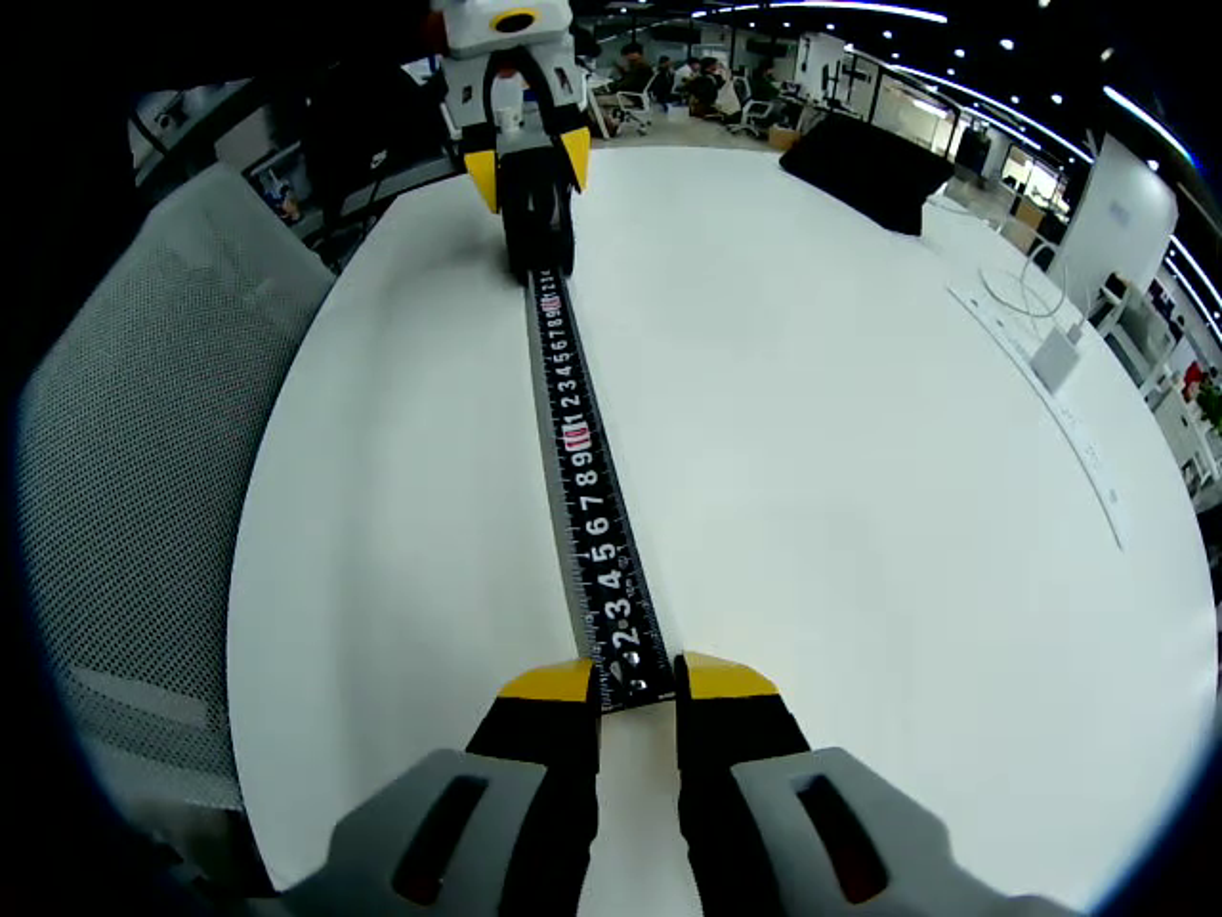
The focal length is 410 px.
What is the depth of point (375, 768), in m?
0.097
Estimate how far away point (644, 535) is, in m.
0.150
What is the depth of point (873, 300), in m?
0.245
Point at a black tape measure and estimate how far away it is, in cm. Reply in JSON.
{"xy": [617, 629], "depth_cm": 12.6}
